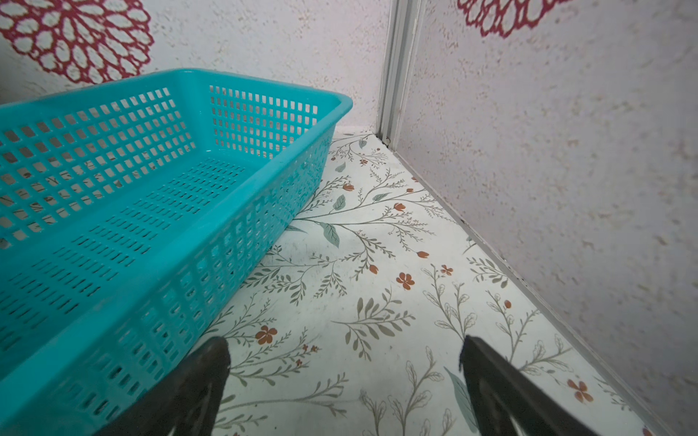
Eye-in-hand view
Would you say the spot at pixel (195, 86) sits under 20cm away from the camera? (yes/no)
no

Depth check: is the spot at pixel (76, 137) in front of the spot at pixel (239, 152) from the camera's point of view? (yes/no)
yes

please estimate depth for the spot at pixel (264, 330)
18.7cm

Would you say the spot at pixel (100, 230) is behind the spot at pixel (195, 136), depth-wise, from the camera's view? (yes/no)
no

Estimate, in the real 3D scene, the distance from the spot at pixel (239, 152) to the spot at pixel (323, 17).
24.1cm

